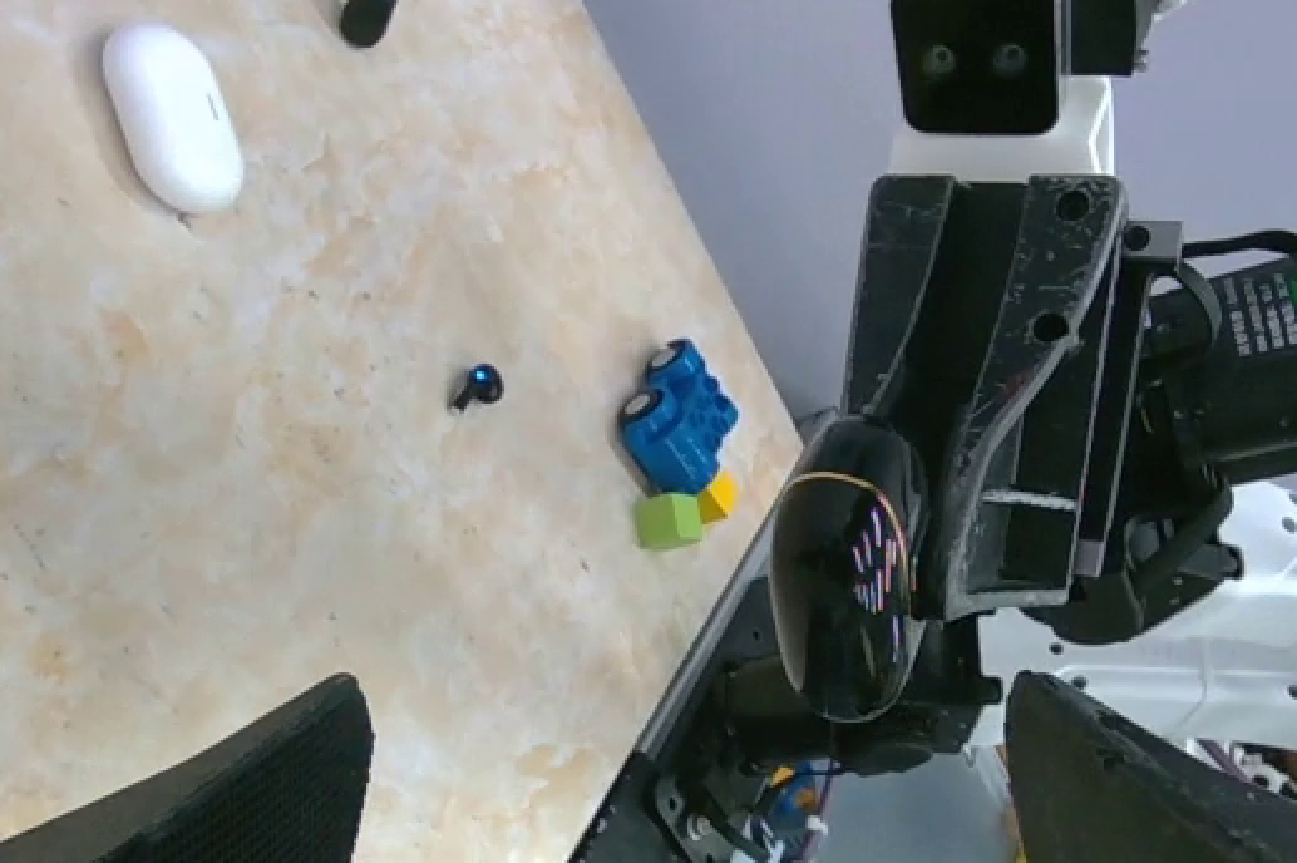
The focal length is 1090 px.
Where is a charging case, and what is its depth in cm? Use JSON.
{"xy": [159, 74], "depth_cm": 37.4}
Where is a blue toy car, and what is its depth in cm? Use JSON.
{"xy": [676, 417], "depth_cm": 59.0}
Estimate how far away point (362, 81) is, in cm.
49.0
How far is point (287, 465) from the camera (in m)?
0.408
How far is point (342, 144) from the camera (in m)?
0.471
